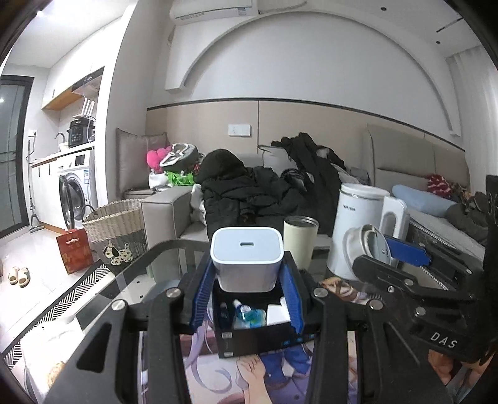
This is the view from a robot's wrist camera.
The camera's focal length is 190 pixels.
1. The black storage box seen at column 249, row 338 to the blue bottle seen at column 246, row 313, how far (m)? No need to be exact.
0.06
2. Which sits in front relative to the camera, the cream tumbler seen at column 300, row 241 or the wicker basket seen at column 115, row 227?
cream tumbler
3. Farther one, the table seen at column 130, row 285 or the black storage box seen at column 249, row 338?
table
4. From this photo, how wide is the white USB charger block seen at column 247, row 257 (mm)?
40
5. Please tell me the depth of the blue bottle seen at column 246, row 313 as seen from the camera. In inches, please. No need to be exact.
11
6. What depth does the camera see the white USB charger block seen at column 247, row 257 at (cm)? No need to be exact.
11
